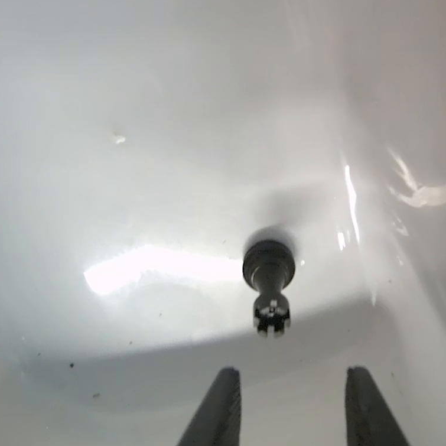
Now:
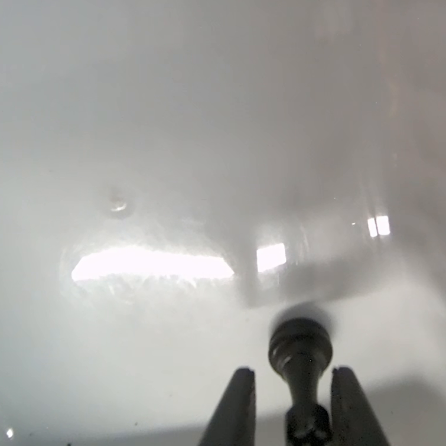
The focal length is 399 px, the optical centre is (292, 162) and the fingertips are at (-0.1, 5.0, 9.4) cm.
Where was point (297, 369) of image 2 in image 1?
[264, 274]
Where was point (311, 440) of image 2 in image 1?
[274, 319]
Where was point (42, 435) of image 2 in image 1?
[49, 354]
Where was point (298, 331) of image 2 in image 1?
[266, 247]
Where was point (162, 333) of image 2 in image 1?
[154, 256]
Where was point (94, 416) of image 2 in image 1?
[95, 336]
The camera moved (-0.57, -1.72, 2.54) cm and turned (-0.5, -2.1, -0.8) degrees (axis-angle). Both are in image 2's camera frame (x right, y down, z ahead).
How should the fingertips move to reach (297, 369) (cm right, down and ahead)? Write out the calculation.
In image 1: (264, 274)
Lens distortion: small
Corrected for the turn = (264, 274) rotated by (0.5, 2.1, 0.8) degrees = (277, 270)
Parallax in y = 270 - 369 = -99 px
Pixels from centre = 270 - 162 = 108 px
Depth = (focal length · move down - pixels from centre · move ahead) / parallax = (399 · (-1.72) - 108 · 2.54) / (-99) = (-686.28 - 274.32) / (-99) = -960.6 / (-99) = 9.7 cm
Right of the camera ≈ 0.1 cm
Down from the camera ≈ 4.7 cm
Offset = (right, down, depth) - fingertips = (0.1, 4.7, 9.7) - (-0.1, 5.0, 9.4) = (0.2, -0.3, 0.3) cm
If I closed now, would that point be between the fingertips? yes
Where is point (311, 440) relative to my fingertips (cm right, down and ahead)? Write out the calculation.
In image 1: (274, 319)
Lens distortion: small
Corrected for the turn = (274, 319) rotated by (0.5, 2.1, 0.8) degrees = (287, 315)
Parallax in y = 315 - 440 = -125 px
Pixels from centre = 315 - 162 = 153 px
Depth = (focal length · move down - pixels from centre · move ahead) / parallax = (399 · (-1.72) - 153 · 2.54) / (-125) = (-686.28 - 388.62) / (-125) = -1074.9 / (-125) = 8.6 cm
Right of the camera ≈ 0.4 cm
Down from the camera ≈ 5.6 cm
Offset = (right, down, depth) - fingertips = (0.4, 5.6, 8.6) - (-0.1, 5.0, 9.4) = (0.5, 0.6, -0.8) cm
If I closed now, would that point be between the fingertips? yes
